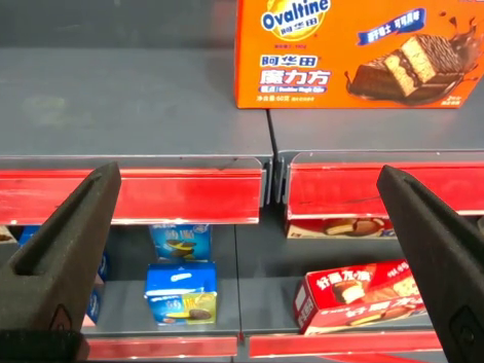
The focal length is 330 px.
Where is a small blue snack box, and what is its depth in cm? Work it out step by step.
Location: (180, 284)
Edges: (145, 294), (216, 292)
Size in pixels = √((216 − 145)² + (294 − 292)²) = 71 px
Actual size ≈ 9.7 cm
Depth = focal length × actual size ÷ size in pixels = 330 × 9.7 ÷ 71 = 45.1 cm
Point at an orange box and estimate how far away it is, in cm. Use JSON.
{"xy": [365, 52], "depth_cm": 22.0}
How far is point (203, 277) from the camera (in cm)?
46.7
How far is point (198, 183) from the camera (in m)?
0.222
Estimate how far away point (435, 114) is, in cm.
25.1
